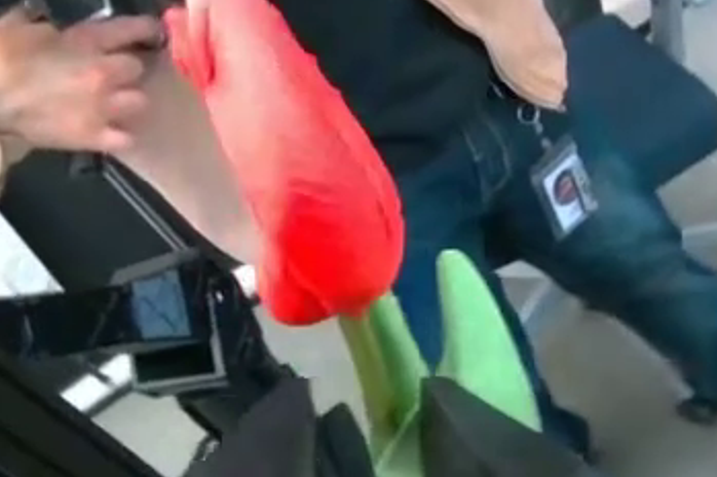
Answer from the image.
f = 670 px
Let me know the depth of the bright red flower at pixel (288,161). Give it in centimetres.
9.2cm.
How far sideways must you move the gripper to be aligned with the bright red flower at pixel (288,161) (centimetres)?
Left: 1.4cm.
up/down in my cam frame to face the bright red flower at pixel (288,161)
Up.
